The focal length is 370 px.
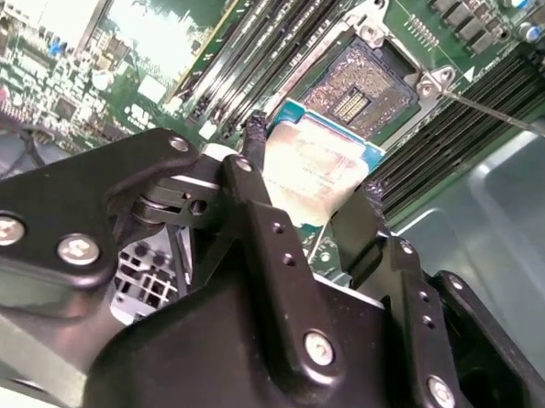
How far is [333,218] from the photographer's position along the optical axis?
159 millimetres

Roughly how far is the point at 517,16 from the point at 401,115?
7.3 centimetres

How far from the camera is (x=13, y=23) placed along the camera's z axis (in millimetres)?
194

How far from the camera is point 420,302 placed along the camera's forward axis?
0.294 ft

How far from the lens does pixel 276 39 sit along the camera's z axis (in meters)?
0.191

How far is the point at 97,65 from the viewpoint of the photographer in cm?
20.4

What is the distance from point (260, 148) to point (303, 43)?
0.092m

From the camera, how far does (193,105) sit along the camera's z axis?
0.700 ft

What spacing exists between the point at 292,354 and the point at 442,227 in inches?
7.94

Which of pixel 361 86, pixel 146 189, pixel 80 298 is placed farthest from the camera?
pixel 361 86

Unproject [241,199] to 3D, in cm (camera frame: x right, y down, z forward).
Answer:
(-0.8, -0.1, 9.4)

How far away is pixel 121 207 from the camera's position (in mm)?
85

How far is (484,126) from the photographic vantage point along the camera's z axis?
0.694 feet

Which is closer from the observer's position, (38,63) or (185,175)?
(185,175)

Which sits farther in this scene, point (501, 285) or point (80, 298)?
point (501, 285)

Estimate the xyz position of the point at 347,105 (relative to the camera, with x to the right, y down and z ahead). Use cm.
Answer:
(4.3, -5.7, 20.9)

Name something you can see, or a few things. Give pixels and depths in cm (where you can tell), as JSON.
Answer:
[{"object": "thin locking lever", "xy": [501, 115]}, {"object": "cpu", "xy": [322, 169], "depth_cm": 14.3}]

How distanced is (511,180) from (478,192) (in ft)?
0.063
